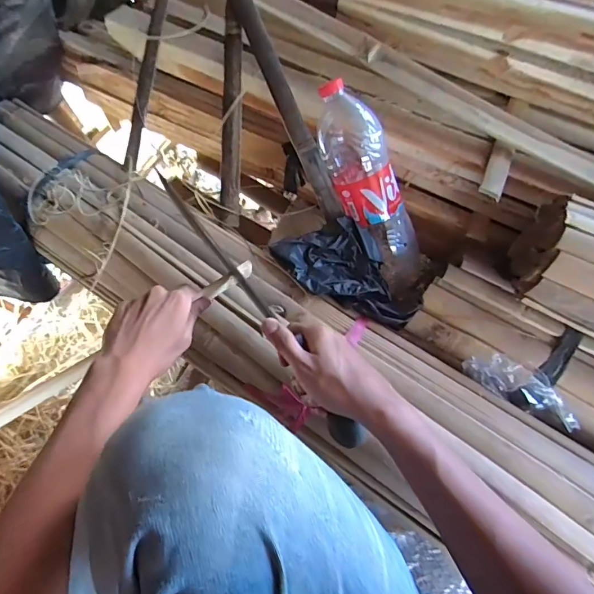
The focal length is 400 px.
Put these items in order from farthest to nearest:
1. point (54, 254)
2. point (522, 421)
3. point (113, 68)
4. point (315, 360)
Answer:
point (113, 68) > point (54, 254) > point (522, 421) > point (315, 360)

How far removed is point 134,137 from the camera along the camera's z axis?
617mm

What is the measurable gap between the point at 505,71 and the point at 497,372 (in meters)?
0.413

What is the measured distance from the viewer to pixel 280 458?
0.228 m

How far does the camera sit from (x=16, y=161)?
590 millimetres

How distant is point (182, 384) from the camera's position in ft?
2.008

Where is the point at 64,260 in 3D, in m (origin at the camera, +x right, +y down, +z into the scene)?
(-0.358, -0.055, 0.571)

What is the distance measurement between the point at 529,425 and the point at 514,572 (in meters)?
0.206

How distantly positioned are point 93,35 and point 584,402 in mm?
1006

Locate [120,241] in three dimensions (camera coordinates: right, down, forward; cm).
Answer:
(-25.7, -7.9, 54.6)

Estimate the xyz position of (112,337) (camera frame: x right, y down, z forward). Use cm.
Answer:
(-18.7, 4.1, 38.2)

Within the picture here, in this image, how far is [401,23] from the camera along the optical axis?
59.1cm

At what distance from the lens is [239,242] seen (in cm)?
57.5

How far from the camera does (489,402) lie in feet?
1.676

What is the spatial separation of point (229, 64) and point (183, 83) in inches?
4.00

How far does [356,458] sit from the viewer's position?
1.635 feet

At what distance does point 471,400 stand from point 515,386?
0.202 feet

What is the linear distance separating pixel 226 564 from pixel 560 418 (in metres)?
0.481

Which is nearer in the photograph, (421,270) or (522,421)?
(522,421)

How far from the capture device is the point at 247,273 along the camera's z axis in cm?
50.5

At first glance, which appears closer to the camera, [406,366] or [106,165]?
[406,366]

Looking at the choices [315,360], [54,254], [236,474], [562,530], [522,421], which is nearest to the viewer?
[236,474]

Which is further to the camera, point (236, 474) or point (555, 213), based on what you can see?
point (555, 213)
